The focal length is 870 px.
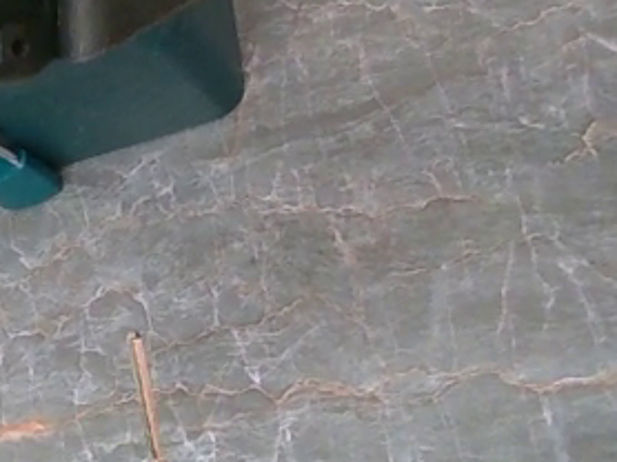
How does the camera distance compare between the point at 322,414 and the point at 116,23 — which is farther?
the point at 322,414

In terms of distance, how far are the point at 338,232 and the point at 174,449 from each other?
85 mm

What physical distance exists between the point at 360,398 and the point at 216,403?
4.5cm

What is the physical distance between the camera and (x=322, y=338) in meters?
0.264

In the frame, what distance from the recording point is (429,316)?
0.258 meters

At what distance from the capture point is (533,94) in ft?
0.870

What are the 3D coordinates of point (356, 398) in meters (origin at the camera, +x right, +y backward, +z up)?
(0.013, -0.257, -0.049)

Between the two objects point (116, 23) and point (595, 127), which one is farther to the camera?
point (595, 127)

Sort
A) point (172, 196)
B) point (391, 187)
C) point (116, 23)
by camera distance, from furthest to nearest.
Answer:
point (172, 196) > point (391, 187) > point (116, 23)

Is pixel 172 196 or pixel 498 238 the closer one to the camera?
pixel 498 238

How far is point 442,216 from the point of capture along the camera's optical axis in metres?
0.264

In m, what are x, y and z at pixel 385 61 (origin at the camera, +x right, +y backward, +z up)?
(0.024, -0.281, 0.054)

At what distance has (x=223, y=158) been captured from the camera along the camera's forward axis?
0.948ft

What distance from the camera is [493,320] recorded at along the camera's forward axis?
0.253m

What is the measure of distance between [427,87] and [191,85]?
0.073 meters

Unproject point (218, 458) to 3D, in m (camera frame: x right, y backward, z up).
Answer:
(-0.028, -0.264, -0.069)

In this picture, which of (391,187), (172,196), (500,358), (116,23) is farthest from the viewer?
(172,196)

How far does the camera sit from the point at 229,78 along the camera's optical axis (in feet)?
0.917

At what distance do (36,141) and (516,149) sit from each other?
150mm

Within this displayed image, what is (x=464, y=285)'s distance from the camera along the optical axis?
25.7cm

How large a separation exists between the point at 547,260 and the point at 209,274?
102mm

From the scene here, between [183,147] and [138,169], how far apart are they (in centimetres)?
1.8

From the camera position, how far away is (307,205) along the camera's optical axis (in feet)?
0.906
